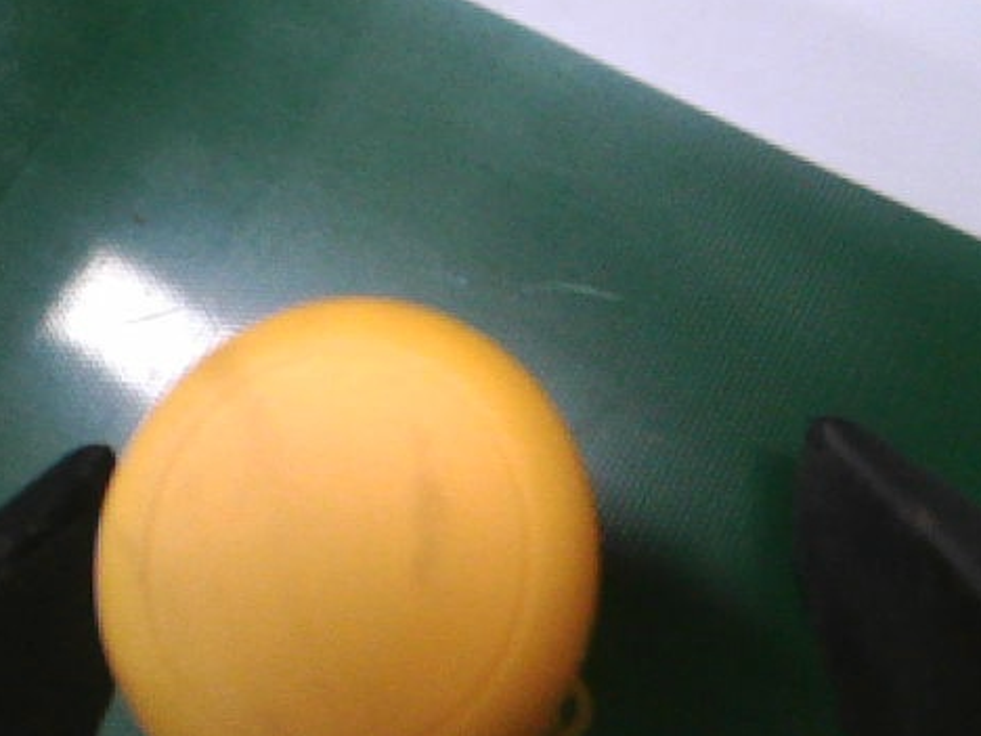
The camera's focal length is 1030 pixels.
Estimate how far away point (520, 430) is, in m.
0.088
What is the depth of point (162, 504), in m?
0.087
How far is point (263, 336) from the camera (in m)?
0.095
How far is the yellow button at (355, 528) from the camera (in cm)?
8.7
